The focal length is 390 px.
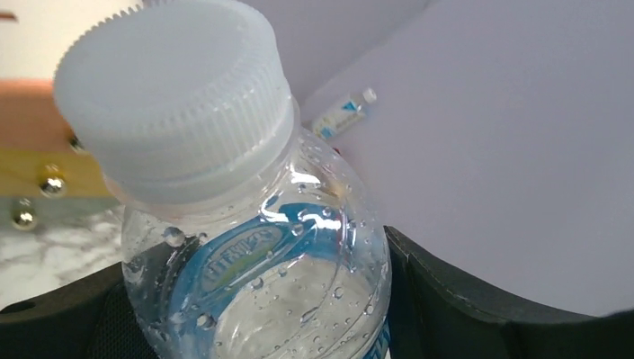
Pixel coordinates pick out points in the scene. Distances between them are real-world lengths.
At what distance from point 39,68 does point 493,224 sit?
0.768 m

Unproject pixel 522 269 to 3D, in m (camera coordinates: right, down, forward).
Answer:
(0.397, 0.174, 0.759)

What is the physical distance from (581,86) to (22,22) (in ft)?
2.572

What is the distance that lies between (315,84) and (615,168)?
0.606 m

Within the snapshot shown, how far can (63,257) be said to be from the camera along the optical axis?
1.456 ft

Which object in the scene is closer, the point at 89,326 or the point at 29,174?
the point at 89,326

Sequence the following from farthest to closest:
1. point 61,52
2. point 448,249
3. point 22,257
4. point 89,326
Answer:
point 448,249, point 22,257, point 61,52, point 89,326

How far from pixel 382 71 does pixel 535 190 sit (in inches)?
15.51

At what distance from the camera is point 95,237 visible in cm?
48.2

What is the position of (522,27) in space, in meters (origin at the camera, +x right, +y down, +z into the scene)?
(0.373, -0.277, 0.722)

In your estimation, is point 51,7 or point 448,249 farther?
point 448,249

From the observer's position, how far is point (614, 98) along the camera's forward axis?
65.9cm

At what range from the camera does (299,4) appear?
60.1 cm

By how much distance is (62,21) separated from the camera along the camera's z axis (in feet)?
0.941

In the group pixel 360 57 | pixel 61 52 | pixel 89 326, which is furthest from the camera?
pixel 360 57

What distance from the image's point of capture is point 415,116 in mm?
845

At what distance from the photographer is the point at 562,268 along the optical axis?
723mm

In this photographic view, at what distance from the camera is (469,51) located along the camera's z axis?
773 millimetres

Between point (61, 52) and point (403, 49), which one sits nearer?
point (61, 52)

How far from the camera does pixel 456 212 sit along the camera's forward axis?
2.681 ft

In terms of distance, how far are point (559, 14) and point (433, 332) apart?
78.8 cm

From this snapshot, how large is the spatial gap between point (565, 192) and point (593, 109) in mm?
148

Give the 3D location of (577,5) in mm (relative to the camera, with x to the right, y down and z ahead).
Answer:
(442, -294, 674)
